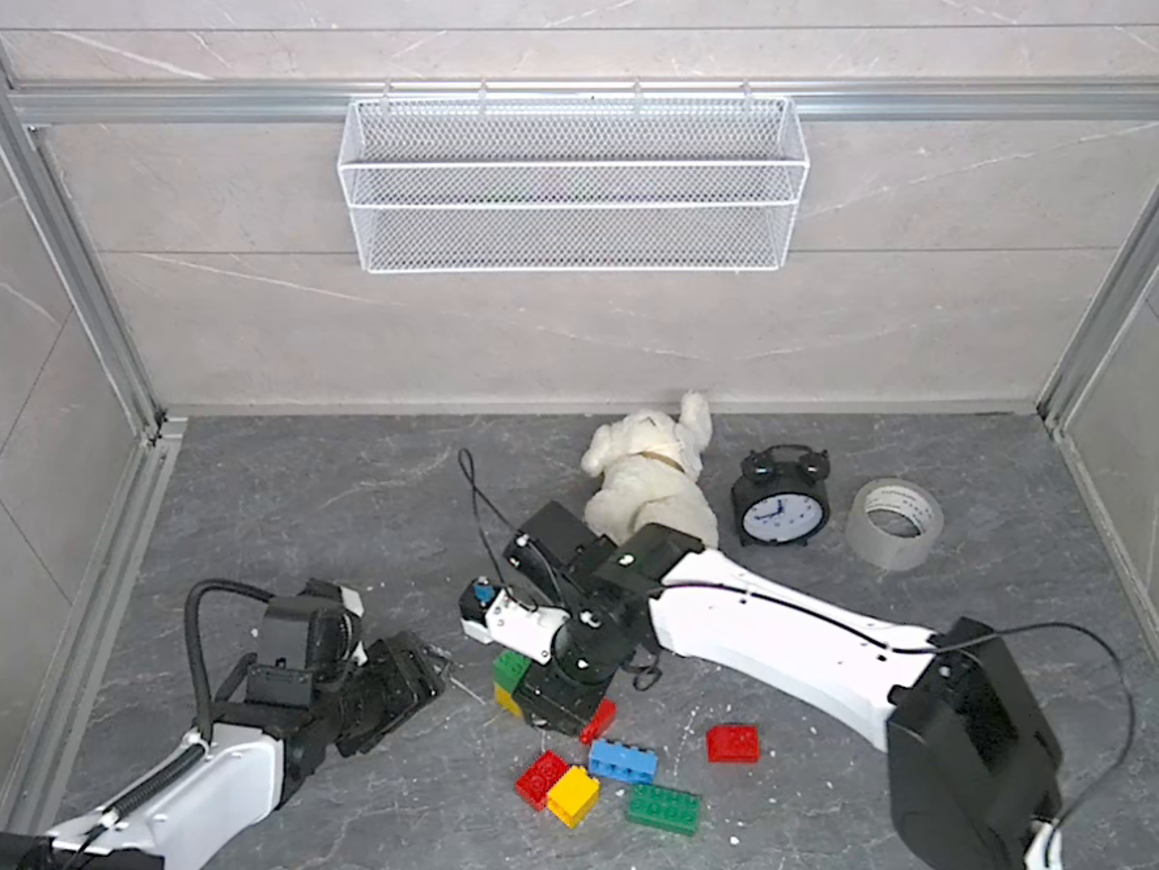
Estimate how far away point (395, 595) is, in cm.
105.3
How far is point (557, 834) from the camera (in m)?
0.890
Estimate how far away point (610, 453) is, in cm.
110.7
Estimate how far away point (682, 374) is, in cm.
122.6
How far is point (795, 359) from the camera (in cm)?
120.0
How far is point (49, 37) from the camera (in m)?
0.905
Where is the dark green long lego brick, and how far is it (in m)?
(687, 814), 0.881 m
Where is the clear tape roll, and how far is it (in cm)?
(909, 499), 110.9 cm
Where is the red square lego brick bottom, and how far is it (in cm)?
(542, 775), 90.4 cm
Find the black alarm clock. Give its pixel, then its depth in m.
(780, 496), 1.034 m
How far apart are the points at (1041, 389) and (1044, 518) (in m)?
0.215
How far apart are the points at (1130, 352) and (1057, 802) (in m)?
0.794
